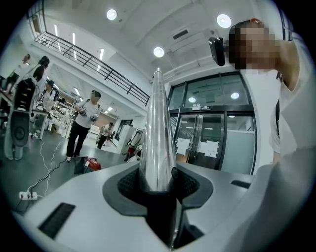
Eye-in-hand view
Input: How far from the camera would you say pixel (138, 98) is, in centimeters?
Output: about 418.9 cm
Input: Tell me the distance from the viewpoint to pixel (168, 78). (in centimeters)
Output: about 402.6 cm
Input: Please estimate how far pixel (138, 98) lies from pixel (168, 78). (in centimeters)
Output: about 217.3 cm
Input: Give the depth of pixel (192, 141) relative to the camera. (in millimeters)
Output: about 2416 mm
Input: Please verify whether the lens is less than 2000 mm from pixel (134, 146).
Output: no
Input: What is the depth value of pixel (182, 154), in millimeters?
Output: about 2500 mm
